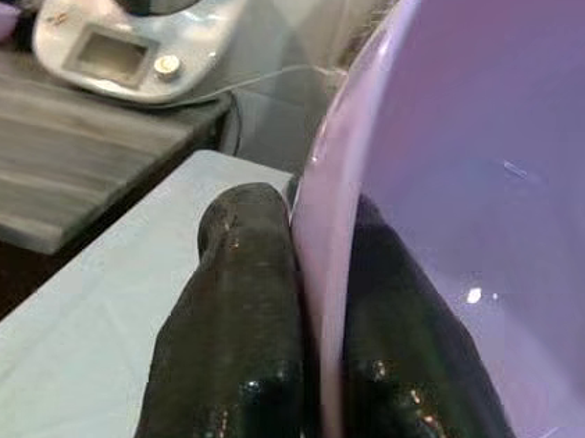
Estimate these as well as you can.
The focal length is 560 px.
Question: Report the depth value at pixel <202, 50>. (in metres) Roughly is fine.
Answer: I'd estimate 0.77 m.

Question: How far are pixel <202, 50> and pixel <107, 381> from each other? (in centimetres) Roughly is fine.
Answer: I'd say 58 cm.

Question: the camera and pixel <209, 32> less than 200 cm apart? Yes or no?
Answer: Yes.

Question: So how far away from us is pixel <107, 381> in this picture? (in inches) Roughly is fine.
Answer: 11 in from the camera.

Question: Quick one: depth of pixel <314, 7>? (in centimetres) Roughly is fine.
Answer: I'd say 99 cm.

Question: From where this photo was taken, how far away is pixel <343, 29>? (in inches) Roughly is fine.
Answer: 39 in or so.

